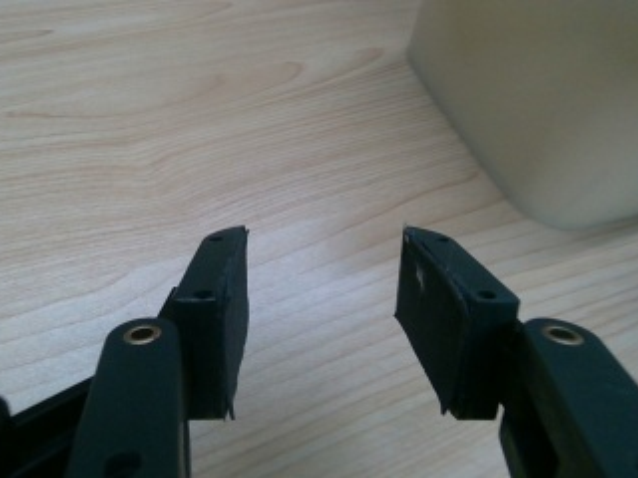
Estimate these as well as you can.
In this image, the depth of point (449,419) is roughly 144 millimeters.
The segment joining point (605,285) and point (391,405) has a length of 106 millimeters.
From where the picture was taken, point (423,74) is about 232 millimeters away.
